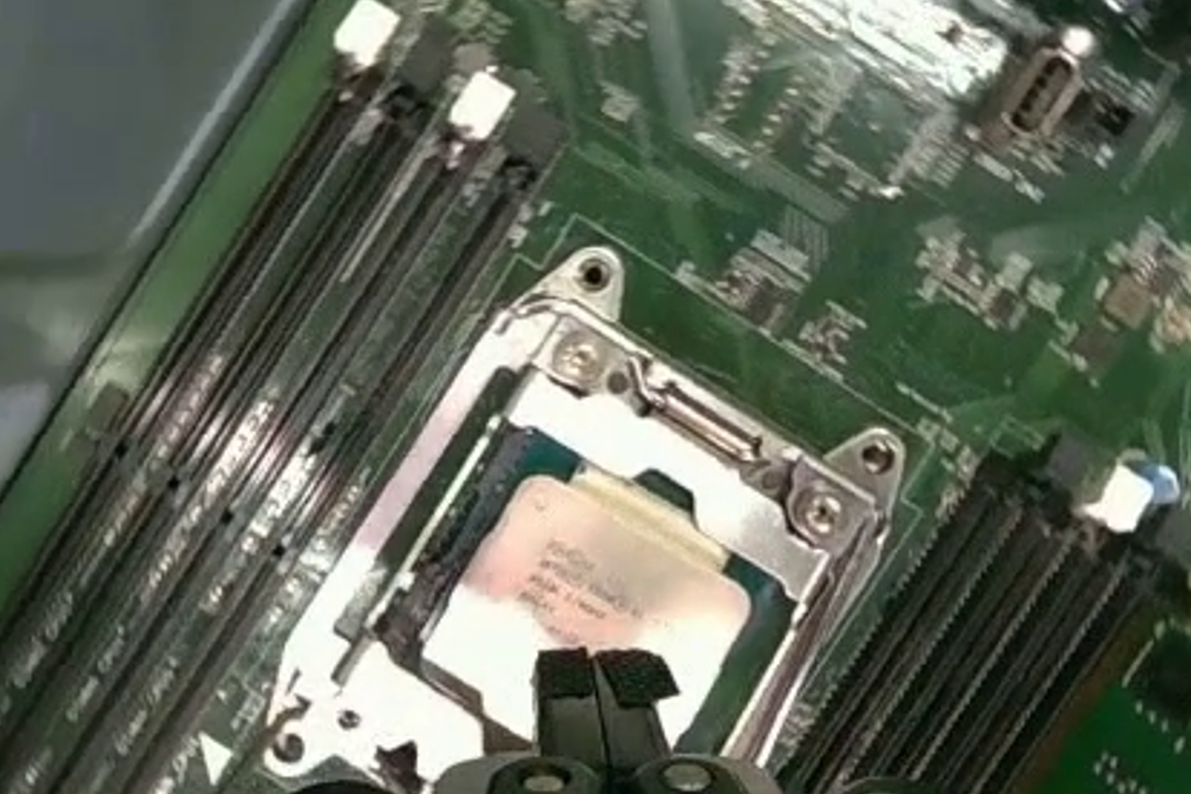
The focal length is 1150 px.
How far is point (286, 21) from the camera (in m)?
0.18
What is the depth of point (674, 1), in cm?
18.8
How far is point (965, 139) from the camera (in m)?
0.19
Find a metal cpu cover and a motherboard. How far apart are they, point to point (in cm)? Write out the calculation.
Metal cpu cover: pixel (496, 553), depth ≈ 18.2 cm
Motherboard: pixel (752, 248), depth ≈ 18.9 cm
Gap in the image plane ≈ 6.4 cm
Depth gap = 18.9 − 18.2 = 0.7 cm
Straight-line distance = √(gap in the image plane² + depth gap²) = √(6.4² + 0.7²) = 6.4 cm
